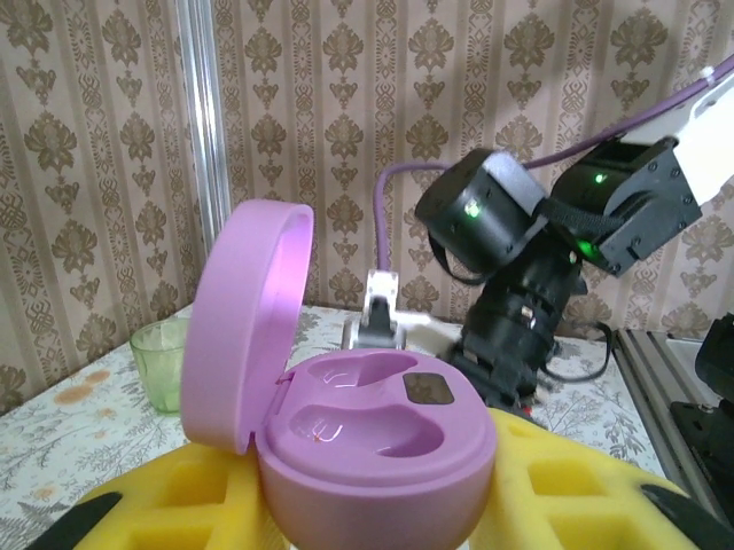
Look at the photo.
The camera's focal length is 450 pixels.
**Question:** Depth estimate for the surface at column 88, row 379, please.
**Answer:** 57.9 cm

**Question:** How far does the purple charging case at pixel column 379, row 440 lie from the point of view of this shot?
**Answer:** 7.5 cm

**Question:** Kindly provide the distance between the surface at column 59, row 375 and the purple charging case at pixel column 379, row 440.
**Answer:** 67.1 cm

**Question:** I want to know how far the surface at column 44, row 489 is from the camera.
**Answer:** 40.8 cm

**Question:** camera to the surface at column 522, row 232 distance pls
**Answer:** 28.7 cm

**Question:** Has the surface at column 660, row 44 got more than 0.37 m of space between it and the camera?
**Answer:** Yes

